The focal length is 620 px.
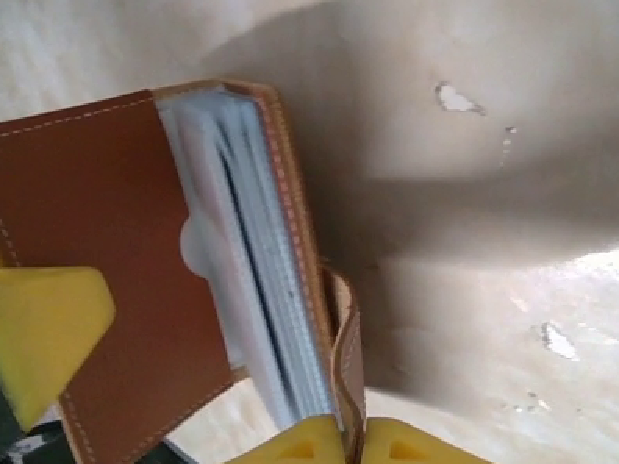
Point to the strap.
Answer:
[349, 338]

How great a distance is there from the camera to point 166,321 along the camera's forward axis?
0.176m

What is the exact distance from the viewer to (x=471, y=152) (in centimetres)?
12.4

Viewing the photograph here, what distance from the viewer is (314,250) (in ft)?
0.431

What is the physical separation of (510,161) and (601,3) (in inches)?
1.34

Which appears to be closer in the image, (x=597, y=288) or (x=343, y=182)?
(x=597, y=288)

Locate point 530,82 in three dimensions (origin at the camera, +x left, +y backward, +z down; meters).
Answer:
(-0.040, -0.107, -0.027)

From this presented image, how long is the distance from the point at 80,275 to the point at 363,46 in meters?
0.090

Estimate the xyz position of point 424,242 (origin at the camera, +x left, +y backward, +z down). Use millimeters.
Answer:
(-27, -145, 3)

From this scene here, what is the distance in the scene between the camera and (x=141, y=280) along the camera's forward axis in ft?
0.559

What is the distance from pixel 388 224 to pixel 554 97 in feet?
0.188

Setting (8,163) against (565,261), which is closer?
(565,261)

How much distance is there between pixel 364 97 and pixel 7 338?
0.314 feet

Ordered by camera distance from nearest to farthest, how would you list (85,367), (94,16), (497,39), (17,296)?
(497,39) → (17,296) → (85,367) → (94,16)

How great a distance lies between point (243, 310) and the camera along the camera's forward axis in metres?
0.162

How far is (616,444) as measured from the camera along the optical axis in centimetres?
12.2

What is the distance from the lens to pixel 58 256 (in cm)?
16.1

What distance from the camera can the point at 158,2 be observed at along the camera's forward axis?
7.91 inches
